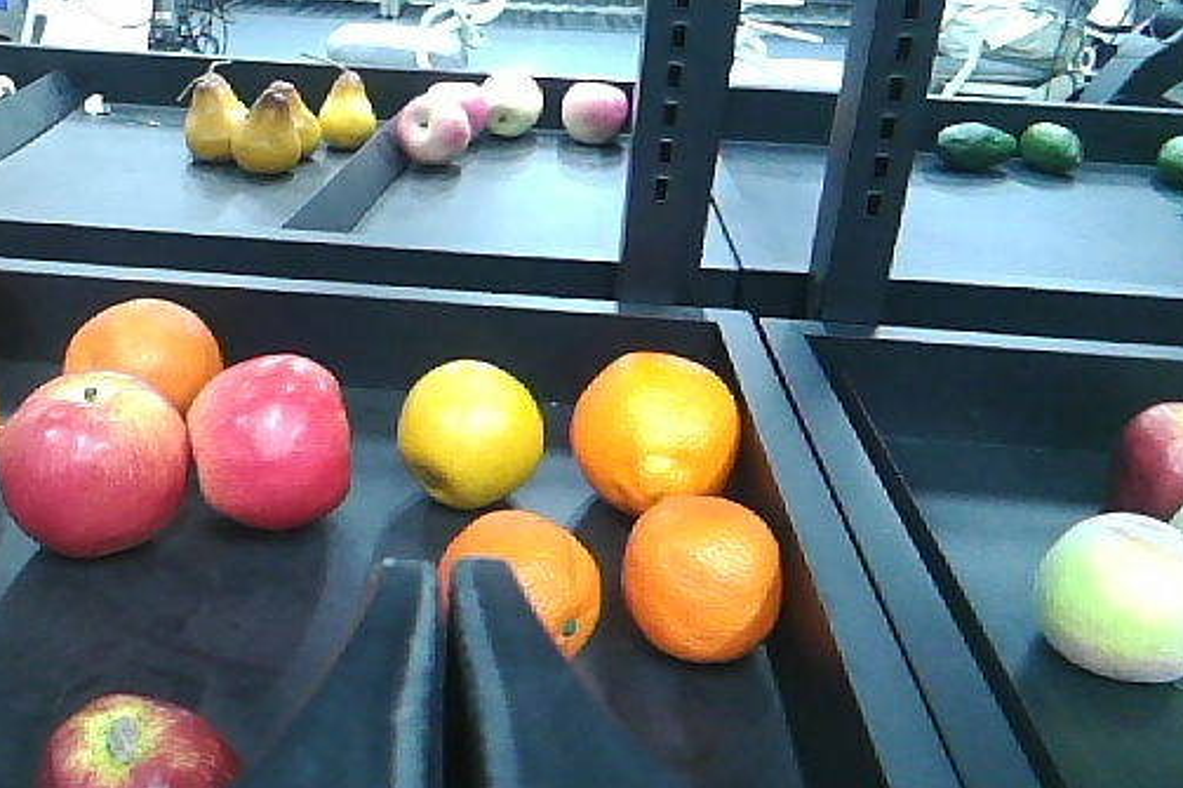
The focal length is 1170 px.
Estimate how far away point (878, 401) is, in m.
0.773
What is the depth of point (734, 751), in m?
0.502
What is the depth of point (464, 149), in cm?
133.5
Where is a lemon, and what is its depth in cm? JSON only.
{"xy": [471, 433], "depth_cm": 63.3}
